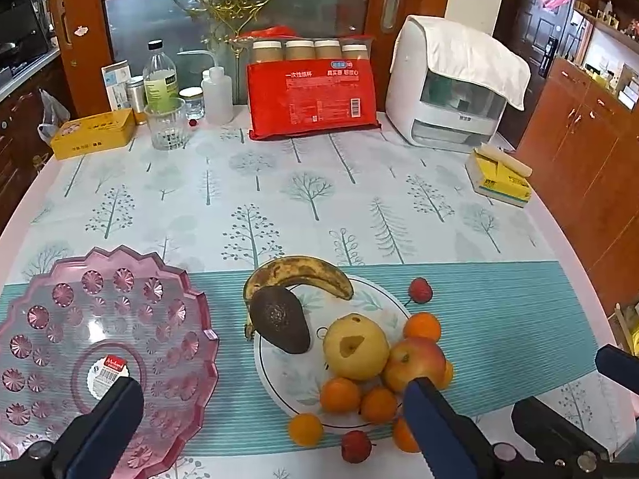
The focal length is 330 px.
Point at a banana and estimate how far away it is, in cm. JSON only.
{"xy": [305, 271], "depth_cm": 40.6}
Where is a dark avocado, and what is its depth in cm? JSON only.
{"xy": [281, 320], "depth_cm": 34.5}
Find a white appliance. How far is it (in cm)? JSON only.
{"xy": [451, 84], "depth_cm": 51.3}
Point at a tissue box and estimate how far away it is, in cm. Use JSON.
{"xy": [500, 176], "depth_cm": 52.8}
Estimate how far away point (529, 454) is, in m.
0.29
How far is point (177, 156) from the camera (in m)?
0.59
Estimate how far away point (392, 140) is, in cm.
65.9
